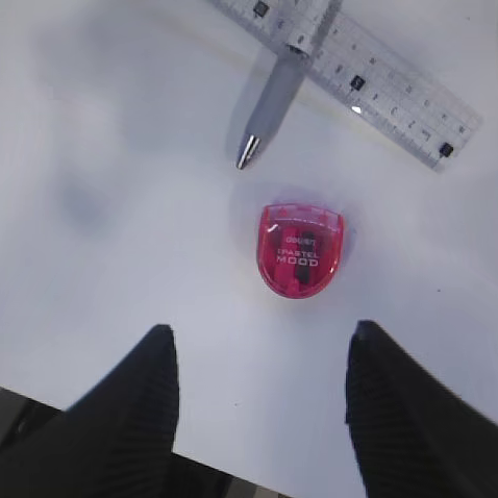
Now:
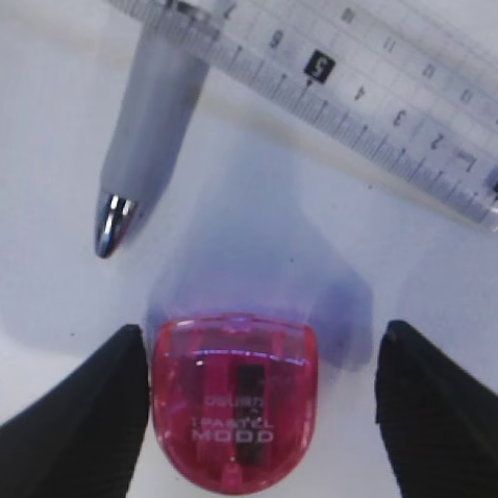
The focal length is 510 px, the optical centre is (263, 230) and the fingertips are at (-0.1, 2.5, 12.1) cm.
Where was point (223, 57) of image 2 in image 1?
[314, 75]
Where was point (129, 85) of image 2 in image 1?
[267, 84]
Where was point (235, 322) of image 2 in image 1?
[302, 206]
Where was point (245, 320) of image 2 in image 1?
[307, 206]
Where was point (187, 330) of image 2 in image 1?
[277, 209]
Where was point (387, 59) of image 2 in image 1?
[389, 82]
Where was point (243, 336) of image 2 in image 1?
[306, 213]
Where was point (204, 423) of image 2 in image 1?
[283, 252]
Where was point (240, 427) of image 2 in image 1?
[301, 256]
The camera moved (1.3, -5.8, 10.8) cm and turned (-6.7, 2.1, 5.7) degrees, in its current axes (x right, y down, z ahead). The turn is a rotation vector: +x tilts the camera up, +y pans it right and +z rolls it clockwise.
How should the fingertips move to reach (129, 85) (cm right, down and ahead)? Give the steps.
In image 1: (267, 84)
Lens distortion: small
With the camera's turn undone = (267, 84) rotated by (6.7, -2.1, -5.7) degrees = (230, 18)
Parallax in x = 230 - 129 = 101 px
Pixels from centre = 230 - 263 = -33 px
Depth = (focal length * move right - pixels from centre * move ahead) / parallax = (510 * 1.3 - (-33) * 10.8) / 101 = (663 - (-356.4)) / 101 = 1019.4 / 101 = 10.1 cm
Right of the camera = (x - centre x) * depth / focal length = (129 - 263) * 10.1 / 510 = -2.7 cm
Down from the camera = (y - centre y) * depth / focal length = (85 - 230) * 10.1 / 510 = -2.9 cm
Offset = (right, down, depth) - fingertips = (-2.7, -2.9, 10.1) - (-0.1, 2.5, 12.1) = (-2.6, -5.4, -2.0) cm
Would the fingertips close on that exact spot? no
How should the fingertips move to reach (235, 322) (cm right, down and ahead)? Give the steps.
In image 1: (302, 206)
Lens distortion: small
With the camera's turn undone = (302, 206) rotated by (6.7, -2.1, -5.7) degrees = (278, 143)
Parallax in y = 143 - 322 = -179 px
Pixels from centre = 143 - 230 = -87 px
Depth = (focal length * move down - pixels from centre * move ahead) / parallax = (510 * (-5.8) - (-87) * 10.8) / (-179) = (-2958 - (-939.6)) / (-179) = -2018.4 / (-179) = 11.3 cm
Right of the camera = (x - centre x) * depth / focal length = (235 - 263) * 11.3 / 510 = -0.6 cm
Down from the camera = (y - centre y) * depth / focal length = (322 - 230) * 11.3 / 510 = 2.0 cm
Offset = (right, down, depth) - fingertips = (-0.6, 2.0, 11.3) - (-0.1, 2.5, 12.1) = (-0.5, -0.5, -0.8) cm
Would the fingertips close on that exact spot? yes
